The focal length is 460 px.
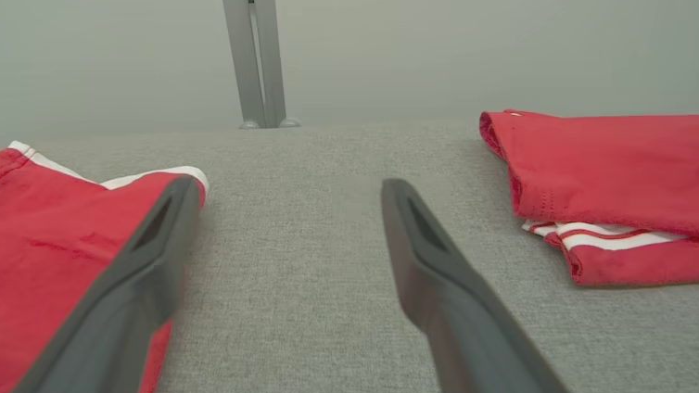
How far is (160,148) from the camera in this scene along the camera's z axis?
41.2 cm

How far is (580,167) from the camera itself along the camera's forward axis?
0.32m

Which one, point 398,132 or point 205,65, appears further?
point 205,65

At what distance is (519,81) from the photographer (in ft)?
2.43

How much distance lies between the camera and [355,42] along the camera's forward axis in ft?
2.27

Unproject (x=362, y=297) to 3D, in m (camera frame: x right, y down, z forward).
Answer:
(0.006, 0.055, 0.258)

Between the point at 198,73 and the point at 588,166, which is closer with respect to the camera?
the point at 588,166

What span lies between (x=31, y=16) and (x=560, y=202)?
2.552 feet

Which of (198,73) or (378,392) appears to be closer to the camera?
(378,392)

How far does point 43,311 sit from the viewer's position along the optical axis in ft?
0.69

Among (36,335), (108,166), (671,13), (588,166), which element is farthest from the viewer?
(671,13)

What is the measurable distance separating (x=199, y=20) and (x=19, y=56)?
1.092 feet

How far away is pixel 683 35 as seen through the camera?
71.1cm

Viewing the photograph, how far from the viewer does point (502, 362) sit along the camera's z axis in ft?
0.23

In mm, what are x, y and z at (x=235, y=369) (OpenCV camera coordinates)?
(-55, 83, 222)

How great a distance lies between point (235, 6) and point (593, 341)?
0.61 meters

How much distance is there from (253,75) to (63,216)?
0.52 m

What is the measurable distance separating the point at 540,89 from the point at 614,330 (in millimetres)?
580

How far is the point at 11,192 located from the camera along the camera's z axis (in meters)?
0.25

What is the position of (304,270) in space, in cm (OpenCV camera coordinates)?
(-2.7, 4.3, 27.3)

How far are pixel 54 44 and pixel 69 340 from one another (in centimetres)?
80.1

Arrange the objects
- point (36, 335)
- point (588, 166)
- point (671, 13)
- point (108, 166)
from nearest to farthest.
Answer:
point (36, 335), point (588, 166), point (108, 166), point (671, 13)

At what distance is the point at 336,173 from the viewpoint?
36.4 centimetres
